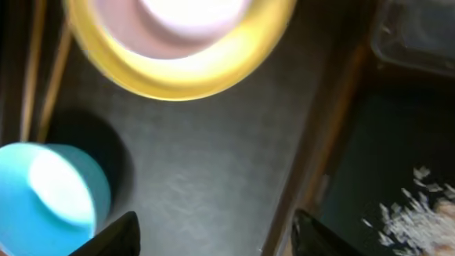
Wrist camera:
State whether the bowl at (43, 191) appears left or right of the gripper. left
Camera distance of the bowl at (43, 191), in centimeters? 27.2
